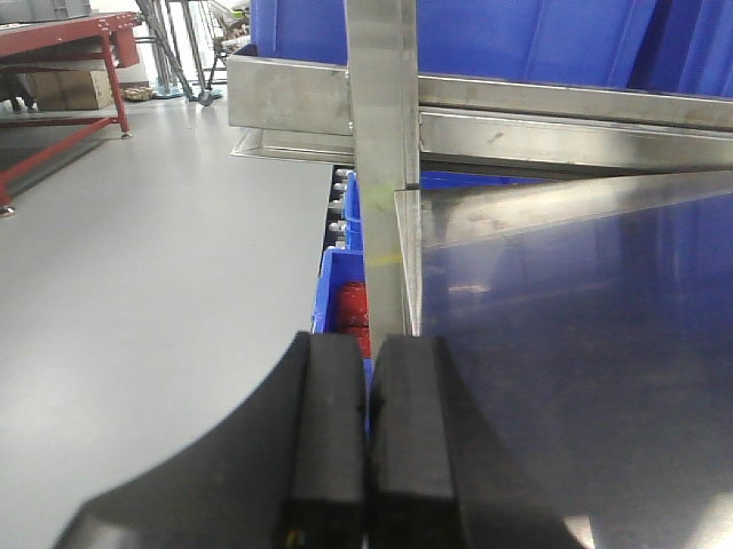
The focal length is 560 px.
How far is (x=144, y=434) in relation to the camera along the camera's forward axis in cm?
131.0

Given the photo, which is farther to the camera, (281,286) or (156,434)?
(281,286)

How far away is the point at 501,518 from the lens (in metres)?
0.067

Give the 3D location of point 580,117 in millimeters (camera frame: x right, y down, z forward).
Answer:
(233, -136, 583)

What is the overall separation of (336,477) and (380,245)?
0.520m

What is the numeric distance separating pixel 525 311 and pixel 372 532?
312 millimetres

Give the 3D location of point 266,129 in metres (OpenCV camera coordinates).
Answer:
(-0.092, -0.128, 0.604)

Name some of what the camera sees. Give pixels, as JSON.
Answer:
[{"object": "red bench", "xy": [57, 47]}]

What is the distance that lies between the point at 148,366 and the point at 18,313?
572 millimetres

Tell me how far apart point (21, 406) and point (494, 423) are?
1469mm

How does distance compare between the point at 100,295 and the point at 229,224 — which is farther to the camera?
the point at 229,224

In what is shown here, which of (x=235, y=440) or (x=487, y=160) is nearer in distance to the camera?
(x=235, y=440)

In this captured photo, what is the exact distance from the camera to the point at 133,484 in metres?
0.076

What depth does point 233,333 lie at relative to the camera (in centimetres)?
164.5

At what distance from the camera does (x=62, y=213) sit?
2.529 m

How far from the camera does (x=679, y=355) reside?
326mm

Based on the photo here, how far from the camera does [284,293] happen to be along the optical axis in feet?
5.978

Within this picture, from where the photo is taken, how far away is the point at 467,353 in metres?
0.333
